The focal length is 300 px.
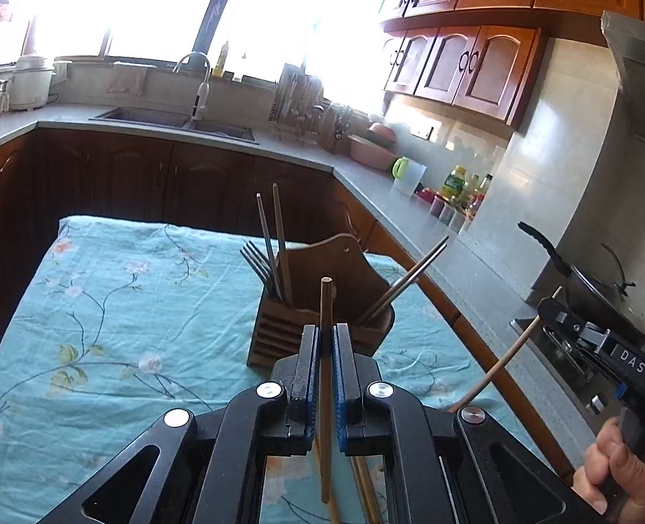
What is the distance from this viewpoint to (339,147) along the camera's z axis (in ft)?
5.425

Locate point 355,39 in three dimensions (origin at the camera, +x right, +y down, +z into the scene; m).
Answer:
(0.220, -1.479, 1.593)

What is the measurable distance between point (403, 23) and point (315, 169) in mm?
1005

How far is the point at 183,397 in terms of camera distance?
0.285 m

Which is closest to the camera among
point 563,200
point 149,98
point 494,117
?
point 563,200

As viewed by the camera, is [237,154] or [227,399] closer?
[227,399]

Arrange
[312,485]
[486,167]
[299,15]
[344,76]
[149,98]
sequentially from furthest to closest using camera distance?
[344,76] → [299,15] → [149,98] → [486,167] → [312,485]

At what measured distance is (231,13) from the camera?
128.7cm

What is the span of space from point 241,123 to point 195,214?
2.128 feet

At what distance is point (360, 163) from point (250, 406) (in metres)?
1.722

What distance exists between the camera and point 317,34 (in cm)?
151.3

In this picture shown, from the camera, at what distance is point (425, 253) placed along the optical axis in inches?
30.15

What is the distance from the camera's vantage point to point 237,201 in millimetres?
1269

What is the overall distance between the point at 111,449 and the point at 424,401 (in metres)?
0.410

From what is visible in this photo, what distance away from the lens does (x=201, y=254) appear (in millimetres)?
518

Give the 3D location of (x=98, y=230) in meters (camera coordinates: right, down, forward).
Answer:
(-0.418, -0.057, 0.444)

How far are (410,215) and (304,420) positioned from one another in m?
1.056

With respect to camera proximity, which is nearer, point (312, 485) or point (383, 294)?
point (312, 485)

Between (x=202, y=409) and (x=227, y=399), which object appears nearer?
(x=202, y=409)

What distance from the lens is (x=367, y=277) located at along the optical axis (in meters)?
0.358

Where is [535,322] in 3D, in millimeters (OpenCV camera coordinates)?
(161, 46, 182)

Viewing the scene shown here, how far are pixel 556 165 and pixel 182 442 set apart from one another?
100.7cm

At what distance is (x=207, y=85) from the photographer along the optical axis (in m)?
1.271
